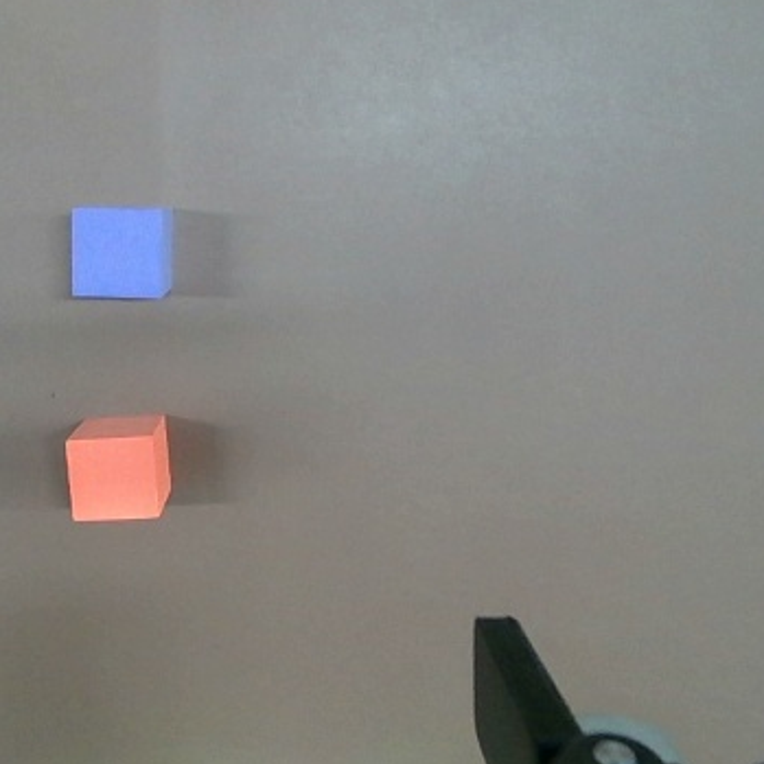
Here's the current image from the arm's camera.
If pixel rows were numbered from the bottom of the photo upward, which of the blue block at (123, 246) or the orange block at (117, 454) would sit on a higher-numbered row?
the blue block
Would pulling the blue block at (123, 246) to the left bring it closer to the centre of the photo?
no
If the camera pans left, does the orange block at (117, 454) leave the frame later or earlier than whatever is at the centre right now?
later
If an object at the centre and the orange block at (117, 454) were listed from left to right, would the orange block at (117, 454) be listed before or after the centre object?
before
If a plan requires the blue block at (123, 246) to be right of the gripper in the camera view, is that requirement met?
no
